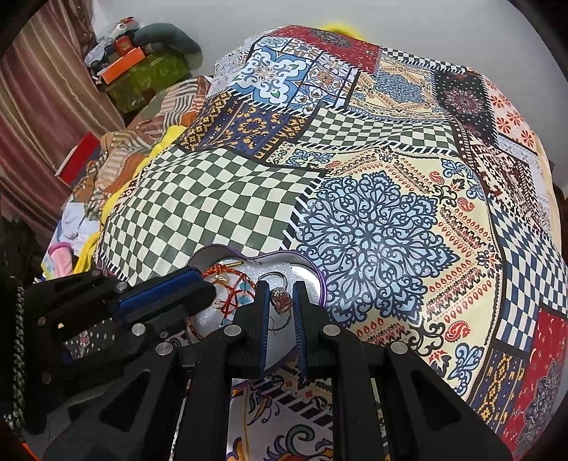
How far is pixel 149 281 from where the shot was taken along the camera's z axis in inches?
4.19

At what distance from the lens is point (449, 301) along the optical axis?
0.332 feet

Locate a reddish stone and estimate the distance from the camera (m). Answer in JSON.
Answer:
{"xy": [281, 298], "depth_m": 0.128}

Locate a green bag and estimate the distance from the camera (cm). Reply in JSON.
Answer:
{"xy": [149, 75], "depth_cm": 89.7}

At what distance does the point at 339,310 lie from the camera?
140 millimetres

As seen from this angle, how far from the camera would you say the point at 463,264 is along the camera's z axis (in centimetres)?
10.9

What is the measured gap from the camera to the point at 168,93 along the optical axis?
725mm

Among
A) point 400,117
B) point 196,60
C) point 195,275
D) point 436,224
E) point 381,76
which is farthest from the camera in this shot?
point 196,60

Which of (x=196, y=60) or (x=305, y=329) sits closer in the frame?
(x=305, y=329)

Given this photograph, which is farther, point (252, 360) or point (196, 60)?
point (196, 60)

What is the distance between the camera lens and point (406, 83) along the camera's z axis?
0.324 metres

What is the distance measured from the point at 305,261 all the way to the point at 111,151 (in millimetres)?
852

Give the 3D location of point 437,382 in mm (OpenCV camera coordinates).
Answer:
(51, 48, 43)

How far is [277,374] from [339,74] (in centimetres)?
44.5

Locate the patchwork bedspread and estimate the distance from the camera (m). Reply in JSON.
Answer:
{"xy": [373, 213], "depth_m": 0.158}

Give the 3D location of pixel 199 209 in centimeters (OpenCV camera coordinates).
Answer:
(-7.4, -2.4, 20.1)

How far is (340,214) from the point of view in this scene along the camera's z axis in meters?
0.163

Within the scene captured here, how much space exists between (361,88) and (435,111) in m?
0.140

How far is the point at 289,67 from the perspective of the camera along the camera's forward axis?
0.304 metres

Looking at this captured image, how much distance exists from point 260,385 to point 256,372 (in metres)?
0.084
